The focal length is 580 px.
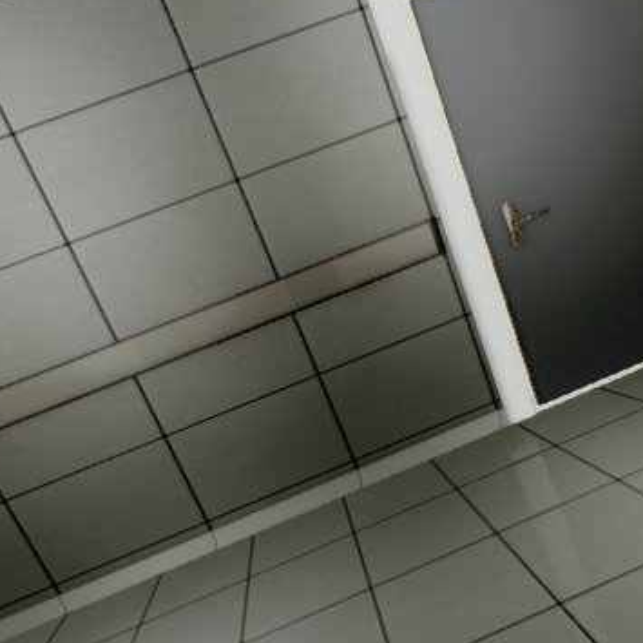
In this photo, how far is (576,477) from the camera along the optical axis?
214cm

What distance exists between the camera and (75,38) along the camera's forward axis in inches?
110

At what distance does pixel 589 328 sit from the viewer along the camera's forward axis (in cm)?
299

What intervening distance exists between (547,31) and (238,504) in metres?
2.76

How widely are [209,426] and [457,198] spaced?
166 cm

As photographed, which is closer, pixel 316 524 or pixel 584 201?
pixel 316 524

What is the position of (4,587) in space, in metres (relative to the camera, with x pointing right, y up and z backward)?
(-1.57, -1.34, -2.87)

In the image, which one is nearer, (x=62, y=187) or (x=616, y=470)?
(x=616, y=470)

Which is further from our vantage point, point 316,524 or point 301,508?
point 301,508

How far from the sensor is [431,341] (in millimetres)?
2958

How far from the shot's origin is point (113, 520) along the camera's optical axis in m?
2.89

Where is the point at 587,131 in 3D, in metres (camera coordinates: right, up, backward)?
(1.34, 0.92, -2.95)

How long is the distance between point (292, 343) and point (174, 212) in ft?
2.61

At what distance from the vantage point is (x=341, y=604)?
6.35 ft

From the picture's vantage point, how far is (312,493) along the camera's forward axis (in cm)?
293

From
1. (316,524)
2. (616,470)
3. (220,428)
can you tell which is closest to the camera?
(616,470)

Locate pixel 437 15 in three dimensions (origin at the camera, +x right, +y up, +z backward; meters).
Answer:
(0.55, 1.37, -2.88)

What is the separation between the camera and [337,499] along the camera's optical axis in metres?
2.93

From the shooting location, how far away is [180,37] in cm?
283

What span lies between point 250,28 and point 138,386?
1699mm

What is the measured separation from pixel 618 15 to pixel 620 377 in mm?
1771

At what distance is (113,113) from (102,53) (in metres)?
0.24

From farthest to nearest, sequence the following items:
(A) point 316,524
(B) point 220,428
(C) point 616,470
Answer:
(B) point 220,428 > (A) point 316,524 > (C) point 616,470
